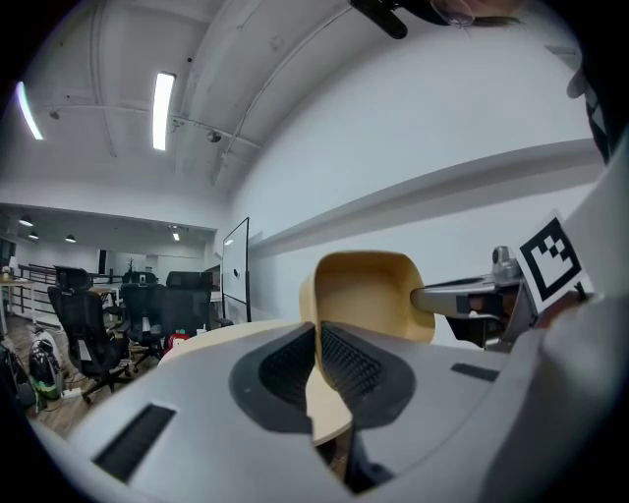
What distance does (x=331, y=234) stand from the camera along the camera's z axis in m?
1.084

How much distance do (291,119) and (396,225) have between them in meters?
1.832

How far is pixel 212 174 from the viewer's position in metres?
2.600

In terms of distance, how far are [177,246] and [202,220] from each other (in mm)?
3423

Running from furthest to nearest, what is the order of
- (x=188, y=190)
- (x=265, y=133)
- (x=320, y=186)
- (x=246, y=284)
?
(x=188, y=190) > (x=265, y=133) > (x=246, y=284) > (x=320, y=186)

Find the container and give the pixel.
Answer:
(369, 296)

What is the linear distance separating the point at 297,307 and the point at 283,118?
2399mm

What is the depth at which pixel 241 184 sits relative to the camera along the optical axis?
2.476 metres

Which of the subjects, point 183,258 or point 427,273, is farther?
point 183,258

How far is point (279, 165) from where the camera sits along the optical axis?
4.864 ft

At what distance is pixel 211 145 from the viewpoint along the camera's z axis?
190.4 centimetres

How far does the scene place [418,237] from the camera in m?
0.669

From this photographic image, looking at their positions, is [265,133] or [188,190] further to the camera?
[188,190]

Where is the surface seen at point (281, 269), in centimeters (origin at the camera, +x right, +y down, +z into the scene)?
(-34.8, 18.7, 151.0)

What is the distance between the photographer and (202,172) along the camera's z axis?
2.479 metres

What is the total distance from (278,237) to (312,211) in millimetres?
582

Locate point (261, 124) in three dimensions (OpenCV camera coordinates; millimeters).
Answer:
(-759, -1828, 1659)

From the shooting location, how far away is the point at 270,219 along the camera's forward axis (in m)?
1.448
